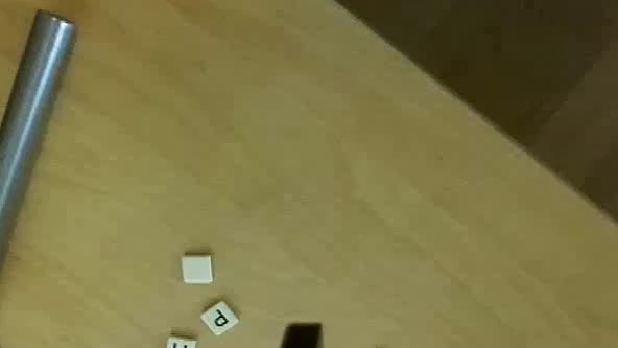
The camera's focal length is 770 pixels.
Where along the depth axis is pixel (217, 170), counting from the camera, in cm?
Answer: around 50.7 centimeters
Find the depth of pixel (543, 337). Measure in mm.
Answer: around 502 millimeters
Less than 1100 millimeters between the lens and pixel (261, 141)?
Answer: yes
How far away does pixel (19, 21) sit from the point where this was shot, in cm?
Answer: around 50.2 centimeters
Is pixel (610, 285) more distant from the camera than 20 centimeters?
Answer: yes
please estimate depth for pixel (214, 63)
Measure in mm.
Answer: around 494 millimeters
